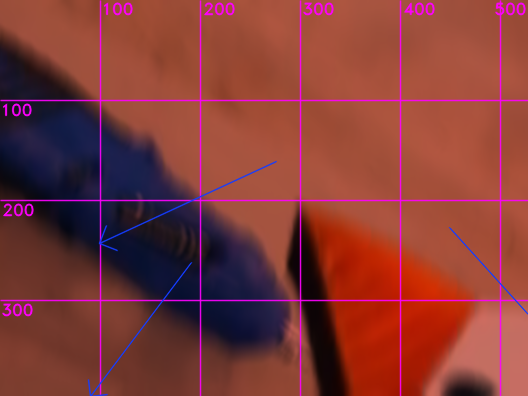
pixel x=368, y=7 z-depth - 17 in.
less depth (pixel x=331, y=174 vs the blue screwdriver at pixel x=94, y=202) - The blue screwdriver at pixel x=94, y=202.
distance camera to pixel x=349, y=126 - 16 in.
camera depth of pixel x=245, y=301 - 13 in.
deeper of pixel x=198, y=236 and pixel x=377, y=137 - Pixel x=377, y=137.
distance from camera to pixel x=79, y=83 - 14 in.
